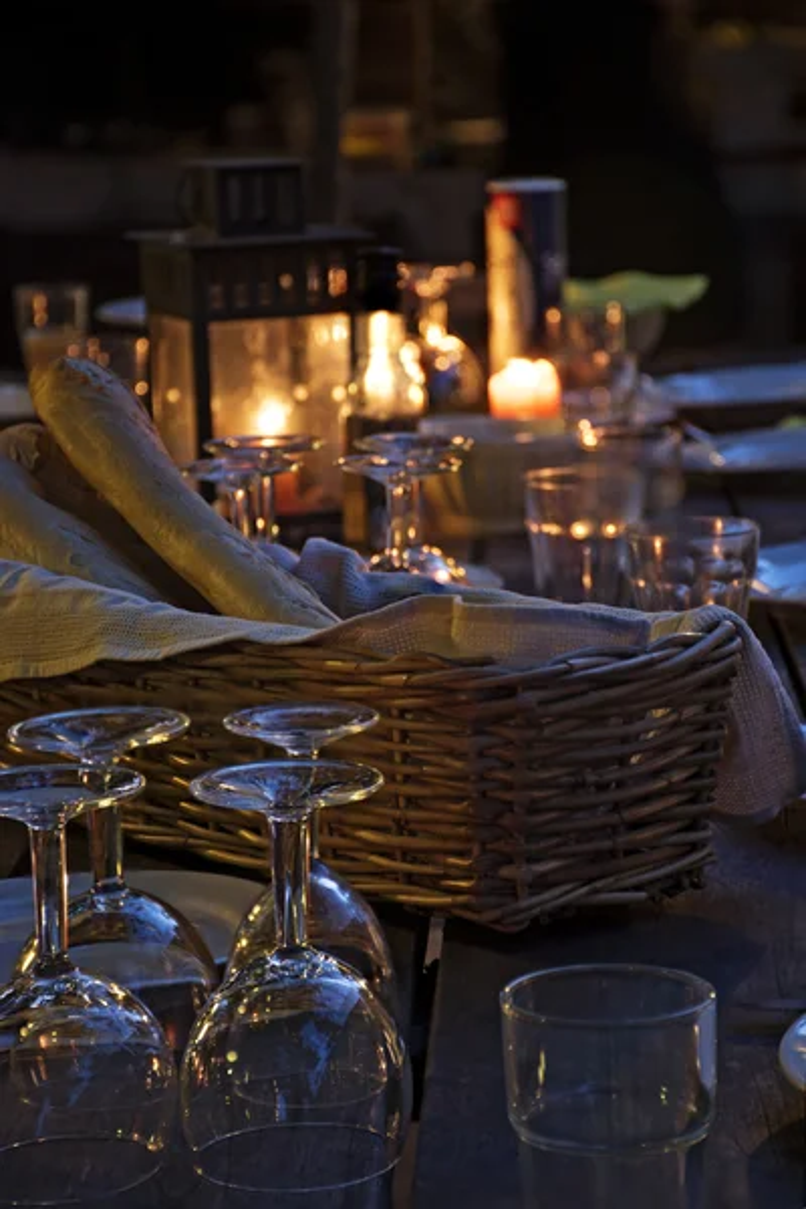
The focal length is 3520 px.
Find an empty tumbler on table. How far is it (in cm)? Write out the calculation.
Pixel: (581, 528)
Opposite edges: (573, 603), (589, 462)
Size in pixels = sqrt((589 - 573)**2 + (603 - 462)**2) = 142 px
Real size ~ 8.8 cm
Depth = focal length * real size / size in pixels = 3520 * 8.8 / 142 = 218.1 cm
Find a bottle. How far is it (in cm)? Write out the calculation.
Pixel: (377, 385)
Opposite edges: (365, 547), (389, 248)
Size in pixels = sqrt((389 - 365)**2 + (547 - 248)**2) = 300 px
Real size ~ 20.3 cm
Depth = focal length * real size / size in pixels = 3520 * 20.3 / 300 = 238.2 cm
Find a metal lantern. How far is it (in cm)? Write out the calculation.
Pixel: (252, 313)
Opposite edges: (232, 160), (313, 506)
Size in pixels = sqrt((313 - 232)**2 + (506 - 160)**2) = 355 px
Real size ~ 24.2 cm
Depth = focal length * real size / size in pixels = 3520 * 24.2 / 355 = 240.0 cm
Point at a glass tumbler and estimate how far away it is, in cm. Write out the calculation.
Pixel: (609, 1058)
Opposite edges: (504, 1052), (716, 1064)
Size in pixels = sqrt((716 - 504)**2 + (1064 - 1052)**2) = 212 px
Real size ~ 8.6 cm
Depth = focal length * real size / size in pixels = 3520 * 8.6 / 212 = 142.8 cm
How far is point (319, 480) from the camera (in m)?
2.403
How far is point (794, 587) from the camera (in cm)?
225.6
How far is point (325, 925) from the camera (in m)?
1.532
